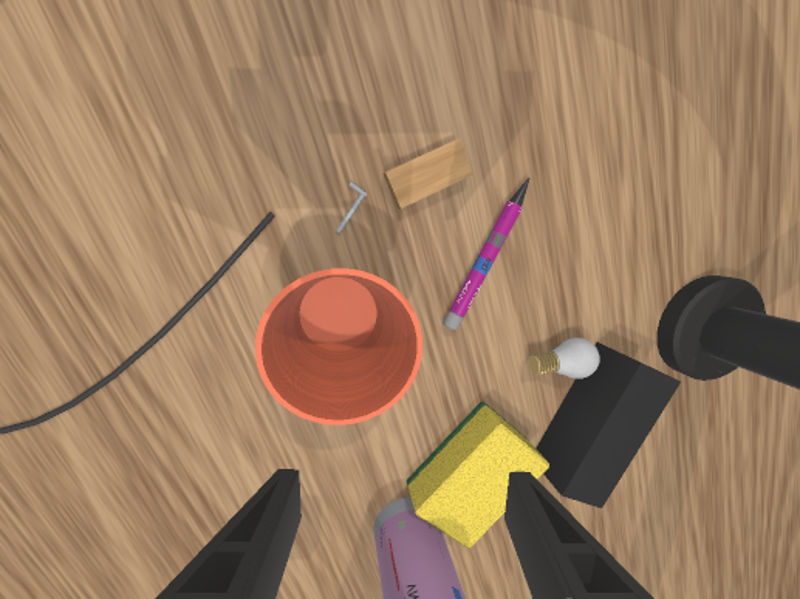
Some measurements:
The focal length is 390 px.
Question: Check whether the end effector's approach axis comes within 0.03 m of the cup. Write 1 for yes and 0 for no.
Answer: 0

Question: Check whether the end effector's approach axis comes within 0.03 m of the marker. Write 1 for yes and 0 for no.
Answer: 0

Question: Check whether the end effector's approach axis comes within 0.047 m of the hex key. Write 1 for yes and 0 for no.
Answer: 0

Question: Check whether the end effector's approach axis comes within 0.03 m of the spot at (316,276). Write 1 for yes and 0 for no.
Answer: 0

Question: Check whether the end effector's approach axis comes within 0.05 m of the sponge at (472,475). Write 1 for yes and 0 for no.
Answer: 0

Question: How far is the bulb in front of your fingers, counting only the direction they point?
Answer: 0.185 m

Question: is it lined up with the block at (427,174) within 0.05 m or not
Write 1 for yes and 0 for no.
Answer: 0

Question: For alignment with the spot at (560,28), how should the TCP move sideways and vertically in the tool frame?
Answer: right: 0.108 m and up: 0.193 m

